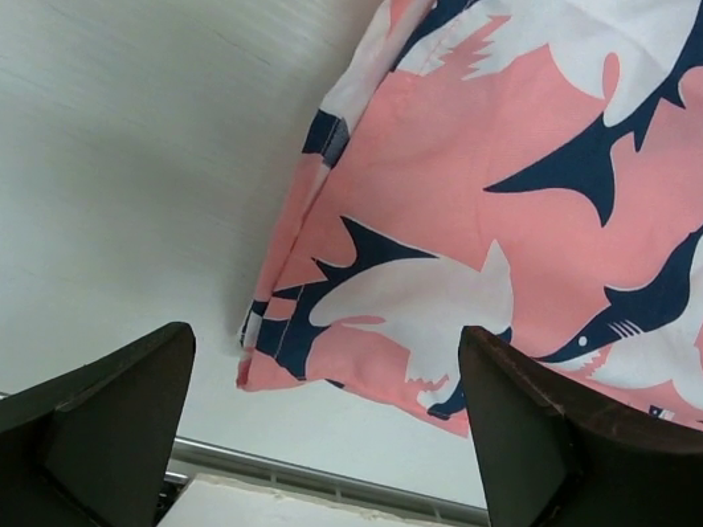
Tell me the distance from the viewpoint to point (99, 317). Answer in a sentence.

The distance between the lens and point (99, 317) is 24.0 cm.

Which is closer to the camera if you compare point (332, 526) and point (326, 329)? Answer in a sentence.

Point (332, 526) and point (326, 329) differ in depth, and the closer of them is point (326, 329).

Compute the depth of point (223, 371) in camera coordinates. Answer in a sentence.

Point (223, 371) is at a depth of 27.1 cm.

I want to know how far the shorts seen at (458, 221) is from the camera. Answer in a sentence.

From the viewpoint of this photo, the shorts seen at (458, 221) is 20.9 cm away.

